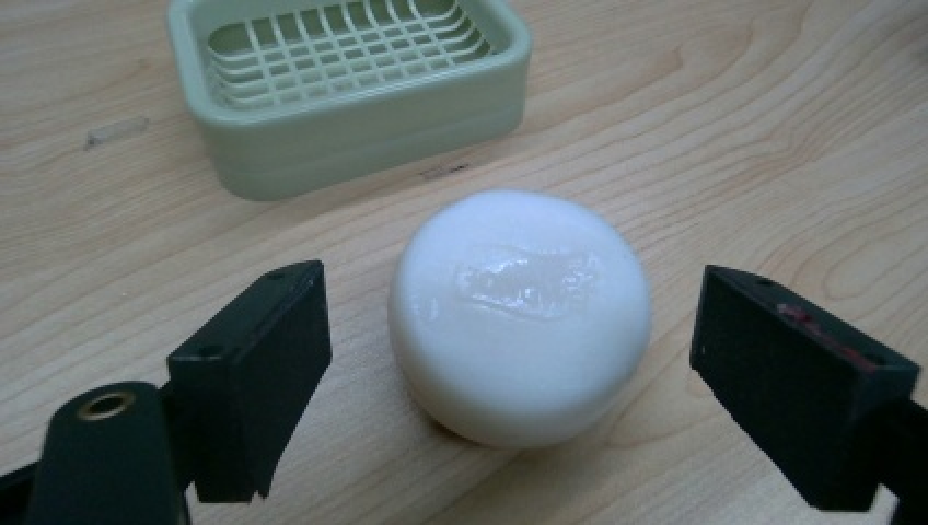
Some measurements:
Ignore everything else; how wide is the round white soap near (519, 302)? Close to 6.1 centimetres.
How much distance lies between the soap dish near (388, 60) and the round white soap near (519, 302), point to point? I get 12.9 centimetres.
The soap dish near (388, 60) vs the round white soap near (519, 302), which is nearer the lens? The round white soap is the nearer one.
